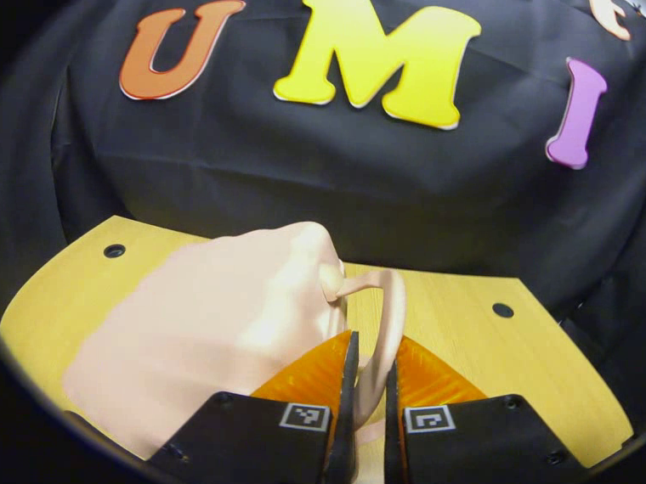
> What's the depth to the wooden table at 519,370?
303 mm.
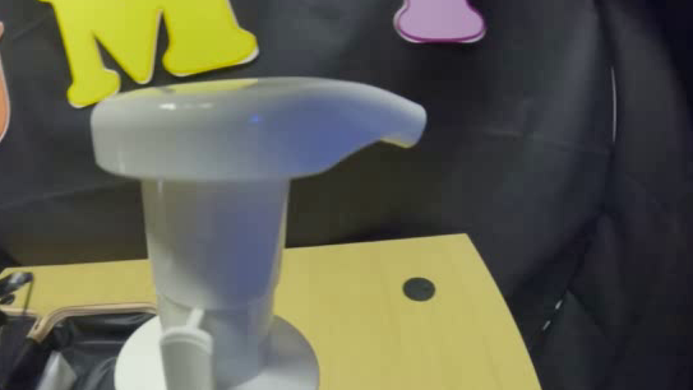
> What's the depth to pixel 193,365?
63 mm.
